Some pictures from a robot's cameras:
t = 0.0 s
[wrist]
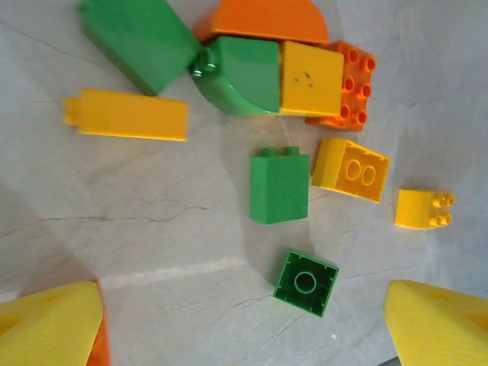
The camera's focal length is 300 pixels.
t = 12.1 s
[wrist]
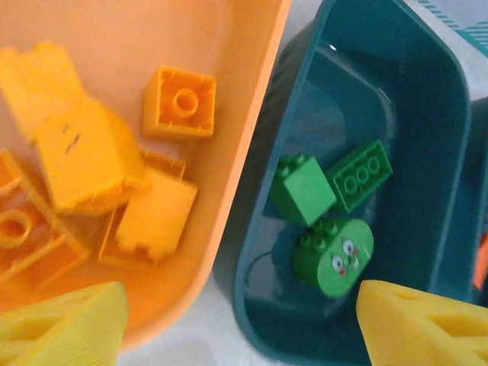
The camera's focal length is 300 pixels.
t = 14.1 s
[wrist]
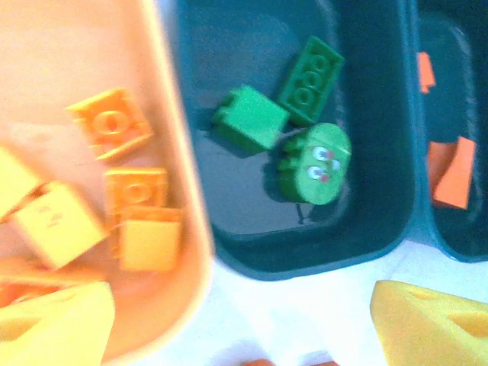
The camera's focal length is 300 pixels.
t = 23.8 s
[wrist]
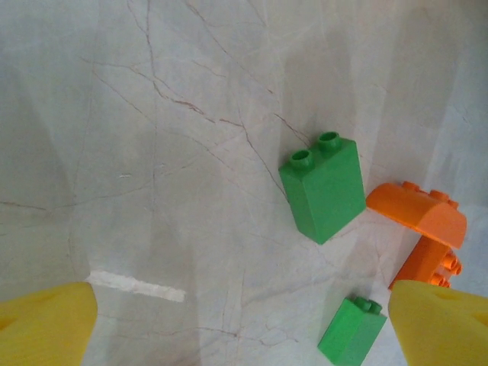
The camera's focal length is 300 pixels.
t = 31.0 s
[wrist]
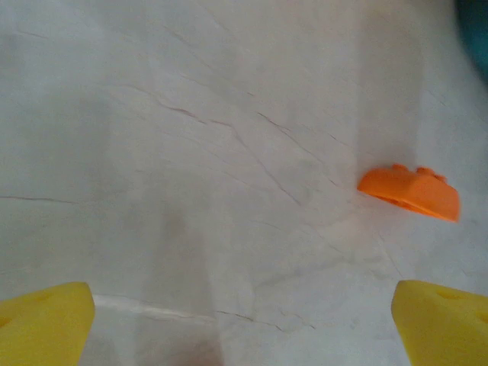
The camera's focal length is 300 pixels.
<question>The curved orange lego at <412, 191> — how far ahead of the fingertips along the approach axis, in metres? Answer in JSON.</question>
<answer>{"result_m": 0.072}</answer>
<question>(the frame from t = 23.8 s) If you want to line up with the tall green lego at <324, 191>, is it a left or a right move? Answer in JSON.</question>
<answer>{"result": "right"}</answer>
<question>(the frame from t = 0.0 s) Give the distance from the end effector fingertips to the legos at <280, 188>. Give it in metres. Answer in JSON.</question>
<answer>{"result_m": 0.084}</answer>
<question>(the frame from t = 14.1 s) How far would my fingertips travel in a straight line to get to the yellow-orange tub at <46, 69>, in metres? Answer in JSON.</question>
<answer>{"result_m": 0.198}</answer>
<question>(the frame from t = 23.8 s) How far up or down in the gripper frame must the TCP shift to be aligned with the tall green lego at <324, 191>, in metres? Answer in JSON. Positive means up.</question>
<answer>{"up_m": 0.015}</answer>
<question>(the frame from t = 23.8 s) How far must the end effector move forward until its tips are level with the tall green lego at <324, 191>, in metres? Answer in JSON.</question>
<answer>{"result_m": 0.043}</answer>
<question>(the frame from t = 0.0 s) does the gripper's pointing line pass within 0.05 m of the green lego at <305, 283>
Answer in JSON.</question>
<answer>{"result": false}</answer>
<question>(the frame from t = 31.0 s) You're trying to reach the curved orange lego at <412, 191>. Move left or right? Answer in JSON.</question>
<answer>{"result": "right"}</answer>
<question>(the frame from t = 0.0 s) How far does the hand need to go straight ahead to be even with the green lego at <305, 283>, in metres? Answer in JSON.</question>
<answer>{"result_m": 0.071}</answer>
